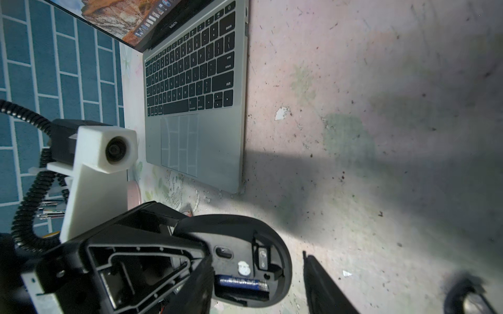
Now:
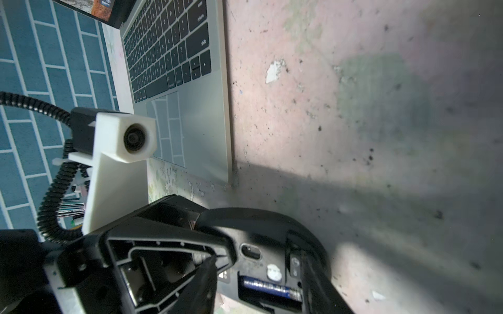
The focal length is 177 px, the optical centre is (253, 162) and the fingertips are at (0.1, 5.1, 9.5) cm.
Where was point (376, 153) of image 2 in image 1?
[346, 174]
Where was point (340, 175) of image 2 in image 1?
[324, 188]
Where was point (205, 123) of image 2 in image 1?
[221, 142]
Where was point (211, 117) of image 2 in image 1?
[227, 138]
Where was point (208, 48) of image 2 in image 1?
[231, 88]
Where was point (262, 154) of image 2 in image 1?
[267, 170]
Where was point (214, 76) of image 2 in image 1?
[234, 108]
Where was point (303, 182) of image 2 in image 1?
[298, 192]
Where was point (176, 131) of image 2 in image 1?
[192, 144]
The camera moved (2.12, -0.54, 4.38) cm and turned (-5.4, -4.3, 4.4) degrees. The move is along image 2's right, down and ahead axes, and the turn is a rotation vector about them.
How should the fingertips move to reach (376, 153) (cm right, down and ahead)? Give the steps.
Same point in image 1: (346, 174)
Lens distortion: small, but non-square pixels can throw off triangulation
Depth ≈ 8.4 cm
Right of the camera = (x - centre x) × depth / focal length = (376 - 253) × 8.4 / 177 = 5.8 cm
Down from the camera = (y - centre y) × depth / focal length = (153 - 162) × 8.4 / 177 = -0.4 cm
Offset = (right, down, depth) - fingertips = (5.8, -0.4, 8.4) - (0.1, 5.1, 9.5) = (5.7, -5.5, -1.1) cm
Between the fingers? no
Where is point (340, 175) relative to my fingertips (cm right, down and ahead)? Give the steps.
Same point in image 1: (324, 188)
Lens distortion: small
Corrected for the turn = (324, 188) rotated by (5.4, 4.3, -4.4) degrees = (340, 166)
Shift in y = 166 - 175 = -9 px, too small to triangulate
Depth ≈ 9.8 cm
Right of the camera = (x - centre x) × depth / focal length = (340 - 253) × 9.8 / 177 = 4.8 cm
Down from the camera = (y - centre y) × depth / focal length = (175 - 162) × 9.8 / 177 = 0.7 cm
Offset = (right, down, depth) - fingertips = (4.8, 0.7, 9.8) - (0.1, 5.1, 9.5) = (4.7, -4.4, 0.3) cm
Between the fingers? no
